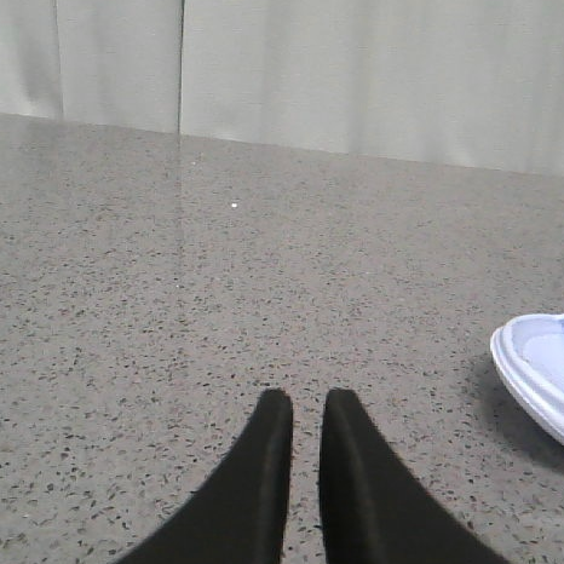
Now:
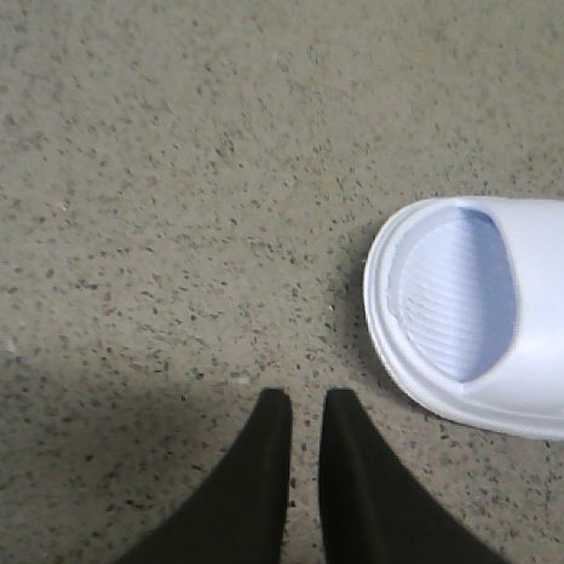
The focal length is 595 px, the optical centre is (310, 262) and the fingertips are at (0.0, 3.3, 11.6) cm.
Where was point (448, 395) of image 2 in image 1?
out of view
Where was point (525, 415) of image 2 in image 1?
out of view
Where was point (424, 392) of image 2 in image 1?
out of view
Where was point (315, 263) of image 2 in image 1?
[444, 376]
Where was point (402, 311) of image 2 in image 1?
[531, 361]
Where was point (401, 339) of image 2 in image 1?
[539, 378]
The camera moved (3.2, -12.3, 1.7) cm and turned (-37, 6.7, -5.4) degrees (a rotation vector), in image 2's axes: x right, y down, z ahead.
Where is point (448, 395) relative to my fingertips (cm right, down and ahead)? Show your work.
Match in image 1: out of view, so can't triangulate
Estimated depth ≈ 20.2 cm
Right of the camera = (x - centre x) × depth / focal length = (448 - 310) × 20.2 / 595 = 4.7 cm
Down from the camera = (y - centre y) × depth / focal length = (395 - 262) × 20.2 / 595 = 4.5 cm
From the fingertips = (right, down, depth) - fingertips = (4.7, 4.5, 20.2) - (0.0, 3.3, 11.6) = (4.7, 1.2, 8.6) cm
Would closing now pinch that exact spot? no
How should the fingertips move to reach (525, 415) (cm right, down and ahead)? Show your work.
Match in image 1: out of view, so can't triangulate
Estimated depth ≈ 21.0 cm
Right of the camera = (x - centre x) × depth / focal length = (525 - 310) × 21.0 / 595 = 7.6 cm
Down from the camera = (y - centre y) × depth / focal length = (415 - 262) × 21.0 / 595 = 5.4 cm
From the fingertips = (right, down, depth) - fingertips = (7.6, 5.4, 21.0) - (0.0, 3.3, 11.6) = (7.6, 2.1, 9.4) cm
Would closing now pinch that exact spot? no
